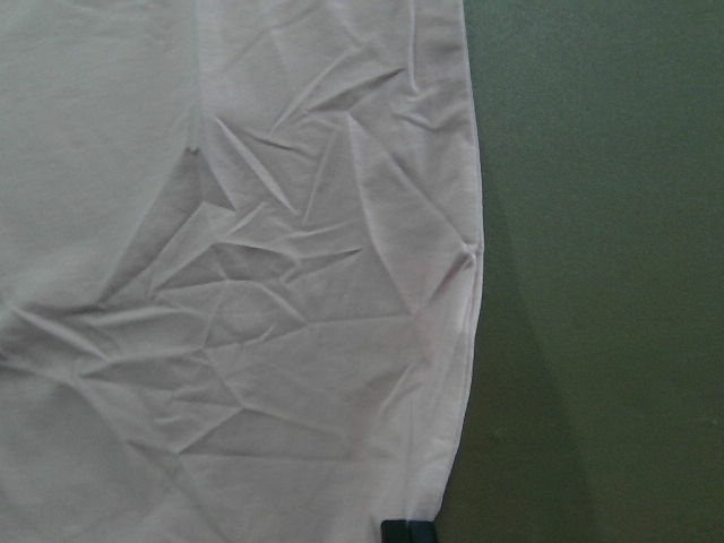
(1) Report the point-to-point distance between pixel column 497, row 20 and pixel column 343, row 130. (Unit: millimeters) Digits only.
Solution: 75
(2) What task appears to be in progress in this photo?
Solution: Possibly handling or flattening fabric
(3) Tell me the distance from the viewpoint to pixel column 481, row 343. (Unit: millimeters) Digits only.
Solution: 196
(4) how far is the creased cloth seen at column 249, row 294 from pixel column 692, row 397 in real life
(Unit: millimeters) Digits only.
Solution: 168
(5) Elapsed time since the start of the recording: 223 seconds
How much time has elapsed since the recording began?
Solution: 223 seconds
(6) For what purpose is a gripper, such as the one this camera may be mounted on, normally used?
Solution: Grasping and moving objects
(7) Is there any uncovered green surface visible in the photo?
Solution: Yes
